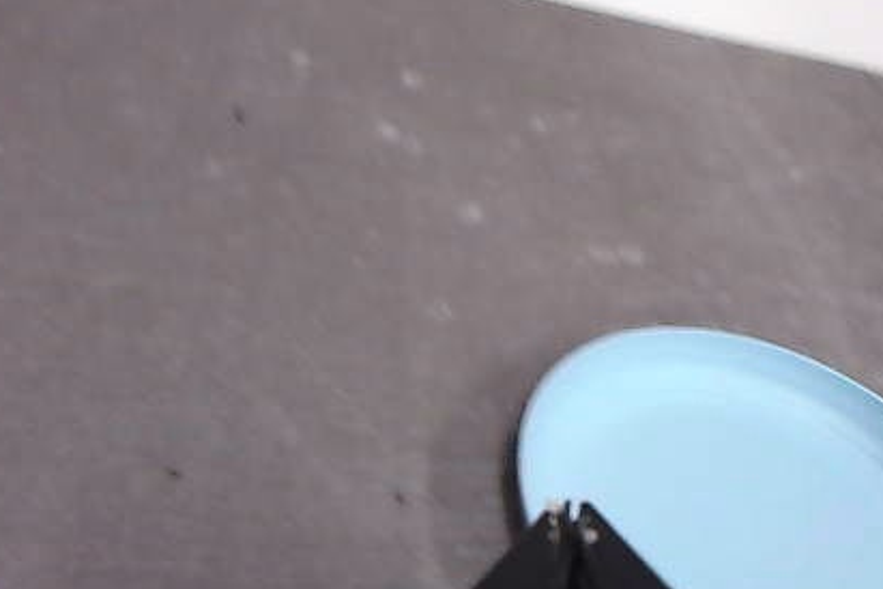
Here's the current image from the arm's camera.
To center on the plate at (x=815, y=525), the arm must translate right.
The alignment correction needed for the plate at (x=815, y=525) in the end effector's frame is 9.7 centimeters right and 13.2 centimeters down.
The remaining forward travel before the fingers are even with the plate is 22.1 centimeters.
